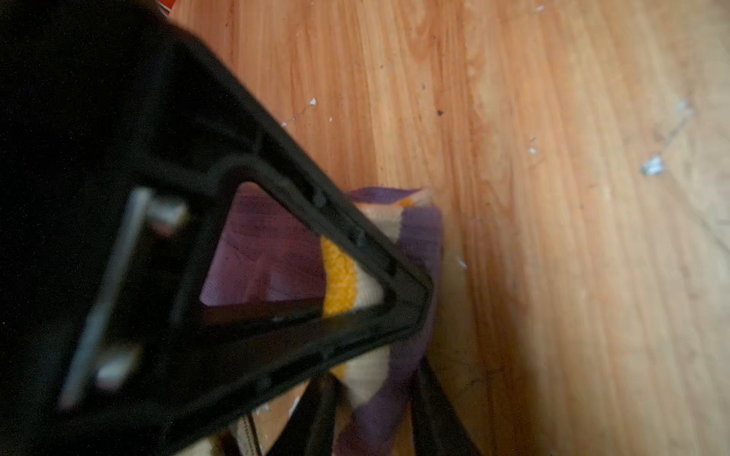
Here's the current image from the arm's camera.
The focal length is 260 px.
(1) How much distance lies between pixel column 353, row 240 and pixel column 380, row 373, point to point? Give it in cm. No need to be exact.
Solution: Best guess: 4cm.
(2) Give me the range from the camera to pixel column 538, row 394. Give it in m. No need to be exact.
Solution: Close to 0.07m.
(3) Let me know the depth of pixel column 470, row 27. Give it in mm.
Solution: Depth: 96mm.
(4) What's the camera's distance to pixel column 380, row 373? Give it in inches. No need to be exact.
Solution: 3in from the camera.
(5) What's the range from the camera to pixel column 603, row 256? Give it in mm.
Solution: About 68mm from the camera.
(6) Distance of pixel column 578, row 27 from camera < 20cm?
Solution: yes
